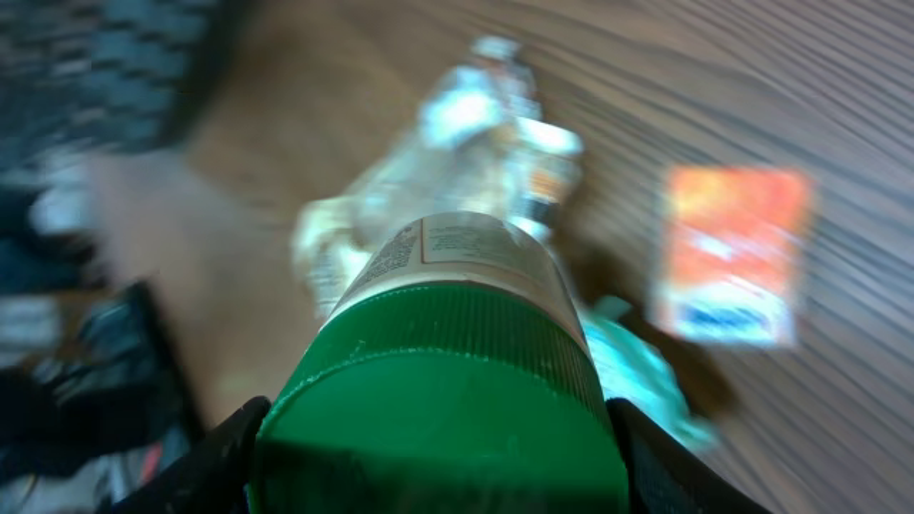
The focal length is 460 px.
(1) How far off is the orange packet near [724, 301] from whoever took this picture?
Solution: 19.2 centimeters
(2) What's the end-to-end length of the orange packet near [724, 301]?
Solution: 7.4 centimeters
